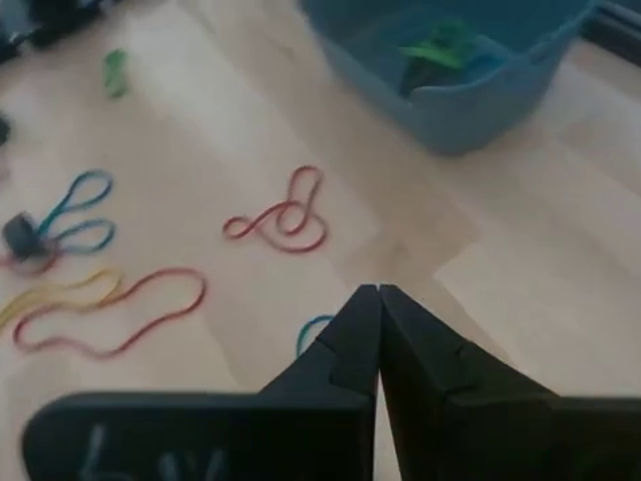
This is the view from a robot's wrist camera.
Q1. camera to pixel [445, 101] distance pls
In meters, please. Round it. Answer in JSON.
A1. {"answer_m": 0.26}

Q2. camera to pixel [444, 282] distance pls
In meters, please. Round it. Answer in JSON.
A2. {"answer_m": 0.27}

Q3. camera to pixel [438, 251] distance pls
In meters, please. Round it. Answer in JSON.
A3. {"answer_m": 0.29}

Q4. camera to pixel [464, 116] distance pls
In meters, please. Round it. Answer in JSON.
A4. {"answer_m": 0.28}

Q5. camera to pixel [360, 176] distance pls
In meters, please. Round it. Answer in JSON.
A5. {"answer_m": 0.33}

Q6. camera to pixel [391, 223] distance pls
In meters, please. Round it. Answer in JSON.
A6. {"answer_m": 0.31}

